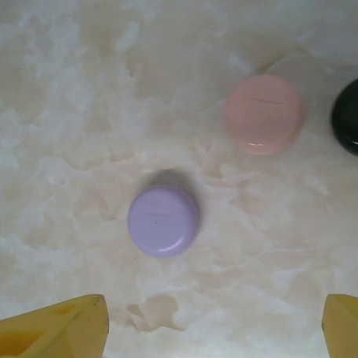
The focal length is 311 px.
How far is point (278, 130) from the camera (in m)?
0.186
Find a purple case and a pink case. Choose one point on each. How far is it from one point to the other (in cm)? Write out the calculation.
Purple case: at (163, 220), depth ≈ 20.1 cm
Pink case: at (264, 113), depth ≈ 18.7 cm
Offset across the image ≈ 9.1 cm
Depth offset = 20.1 - 18.7 = 1.4 cm
Total distance = sqrt(offset across the image^2 + depth offset^2) = sqrt(9.1^2 + 1.4^2) = 9.2 cm
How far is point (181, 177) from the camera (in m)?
0.219
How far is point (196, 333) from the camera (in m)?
0.215
